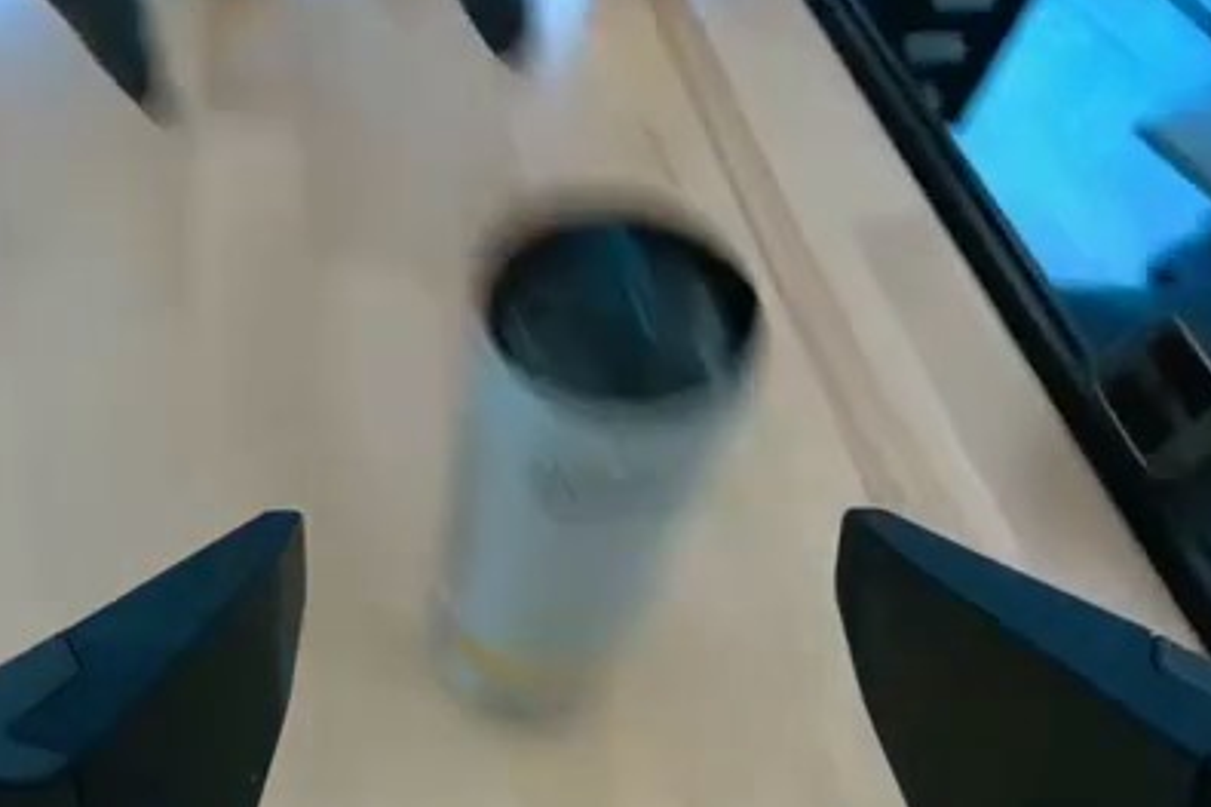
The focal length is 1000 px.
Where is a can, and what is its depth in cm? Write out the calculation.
Position in the image: (620, 305)
Endpoints: (464, 443), (701, 475)
Size in the image = sqrt((701 - 464)^2 + (475 - 443)^2) = 239 px
Physical size ≈ 5.0 cm
Distance from the camera = focal length * physical size / size in the image = 1000 * 5.0 / 239 = 20.9 cm
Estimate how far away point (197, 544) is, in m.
0.324
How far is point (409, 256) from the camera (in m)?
0.411
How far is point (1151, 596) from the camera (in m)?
0.340
